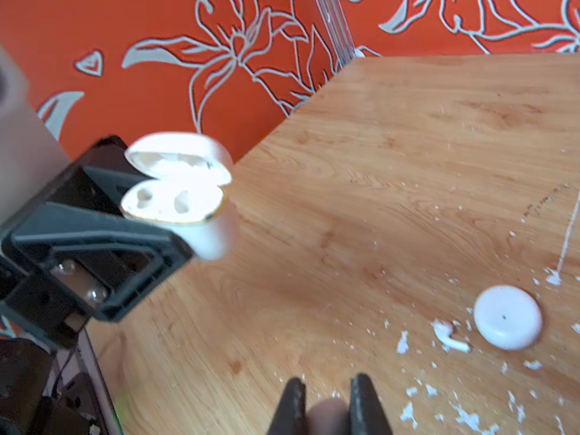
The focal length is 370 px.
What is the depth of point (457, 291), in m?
0.35
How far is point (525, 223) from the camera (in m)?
0.38
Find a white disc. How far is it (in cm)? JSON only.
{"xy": [506, 309], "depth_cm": 29.8}
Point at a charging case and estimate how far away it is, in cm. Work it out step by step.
Pixel: (187, 162)
Edges: (179, 132), (179, 235)
Span in the image = 235 - 132 = 103 px
True span ≈ 4.4 cm
Depth = focal length * true span / span in the image = 370 * 4.4 / 103 = 15.8 cm
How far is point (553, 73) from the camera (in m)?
0.53
